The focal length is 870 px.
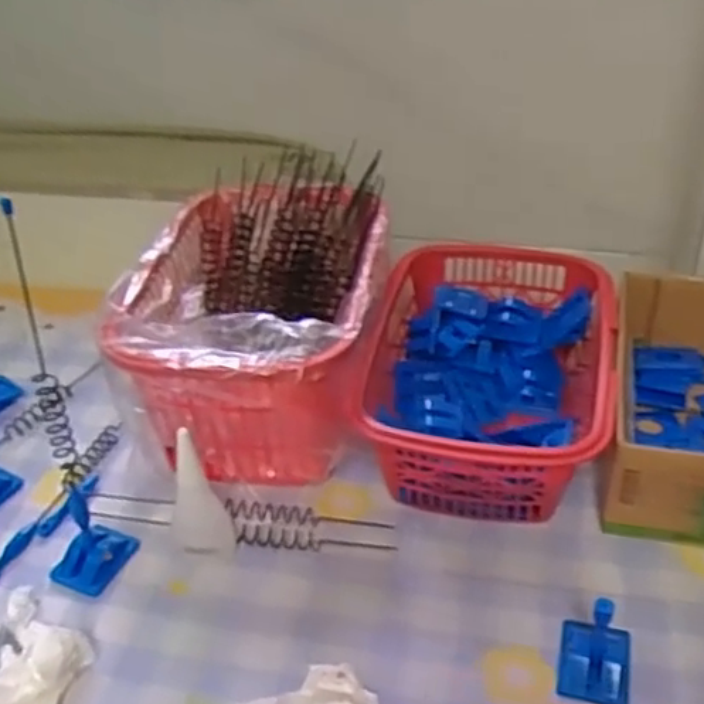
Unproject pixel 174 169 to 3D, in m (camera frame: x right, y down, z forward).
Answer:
(-0.182, -0.188, 0.899)

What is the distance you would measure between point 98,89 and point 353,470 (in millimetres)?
501

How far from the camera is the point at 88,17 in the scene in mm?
803

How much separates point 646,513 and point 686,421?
114 millimetres

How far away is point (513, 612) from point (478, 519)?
6.4 cm

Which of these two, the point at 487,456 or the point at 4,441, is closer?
the point at 487,456

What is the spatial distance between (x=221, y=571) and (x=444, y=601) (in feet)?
0.412

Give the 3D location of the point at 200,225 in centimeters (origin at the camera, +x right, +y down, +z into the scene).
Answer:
(-11.0, -9.1, 63.3)

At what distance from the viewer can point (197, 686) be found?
437 mm

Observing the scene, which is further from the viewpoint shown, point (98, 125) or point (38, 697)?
point (98, 125)

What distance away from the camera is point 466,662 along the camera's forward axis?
1.470 ft

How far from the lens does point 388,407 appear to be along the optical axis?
56.0 centimetres

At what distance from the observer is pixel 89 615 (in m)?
0.478

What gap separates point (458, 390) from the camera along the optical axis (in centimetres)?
58.3

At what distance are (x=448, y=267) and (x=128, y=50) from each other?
0.402 m

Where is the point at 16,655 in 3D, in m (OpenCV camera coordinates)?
(-0.172, 0.155, 0.441)

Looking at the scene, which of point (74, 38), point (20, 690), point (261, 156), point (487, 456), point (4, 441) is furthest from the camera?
point (74, 38)

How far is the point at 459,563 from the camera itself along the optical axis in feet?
1.628

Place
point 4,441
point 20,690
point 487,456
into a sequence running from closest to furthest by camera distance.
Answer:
point 20,690
point 487,456
point 4,441

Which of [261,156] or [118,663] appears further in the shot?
[261,156]

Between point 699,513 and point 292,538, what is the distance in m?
0.227

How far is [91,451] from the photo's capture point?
0.576m

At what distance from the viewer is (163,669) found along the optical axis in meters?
0.445
